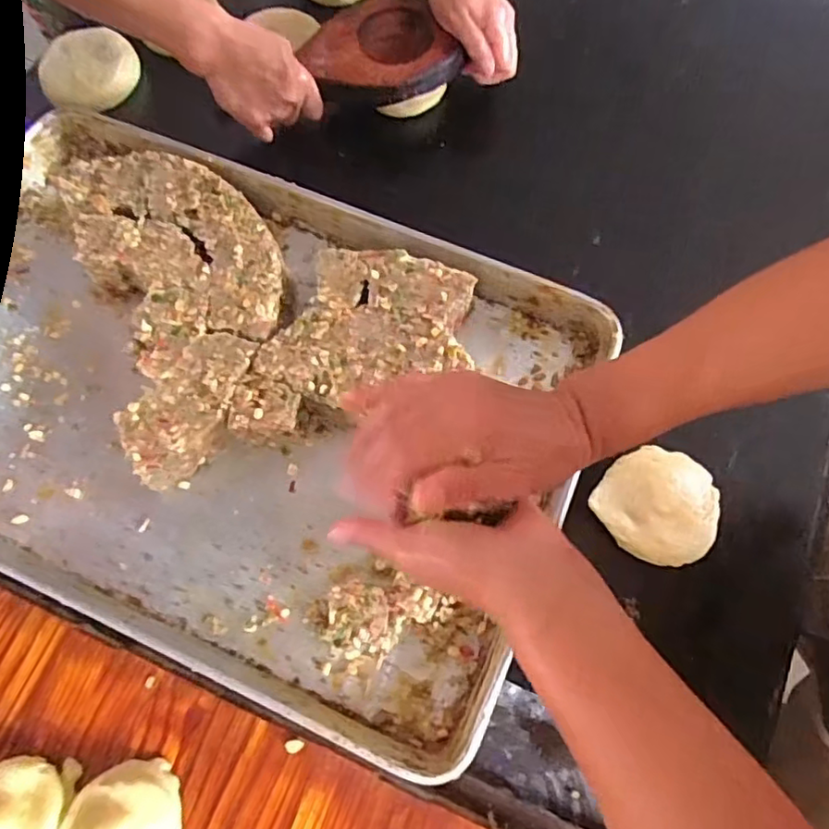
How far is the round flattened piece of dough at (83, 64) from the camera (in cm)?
65.1
